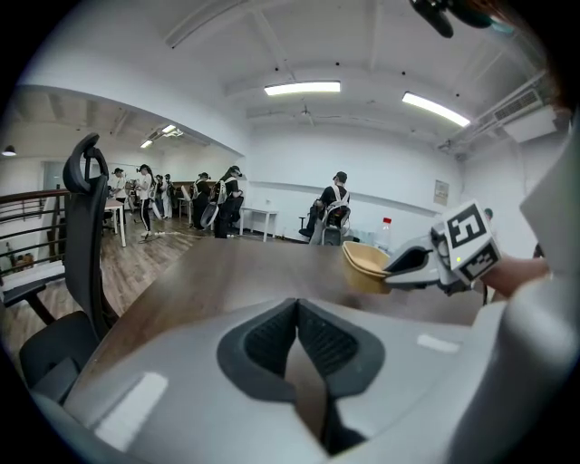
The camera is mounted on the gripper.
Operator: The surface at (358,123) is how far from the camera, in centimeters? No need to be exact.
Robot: Maybe 256 cm.
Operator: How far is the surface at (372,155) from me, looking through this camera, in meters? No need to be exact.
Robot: Maybe 2.73 m.
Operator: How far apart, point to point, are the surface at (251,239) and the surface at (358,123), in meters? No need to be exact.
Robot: Straight line: 3.85 m.
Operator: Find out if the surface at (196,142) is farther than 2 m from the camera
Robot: yes
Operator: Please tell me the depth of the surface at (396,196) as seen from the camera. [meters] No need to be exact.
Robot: Depth: 2.73 m.
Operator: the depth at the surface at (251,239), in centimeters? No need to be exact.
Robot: Estimated at 331 cm.
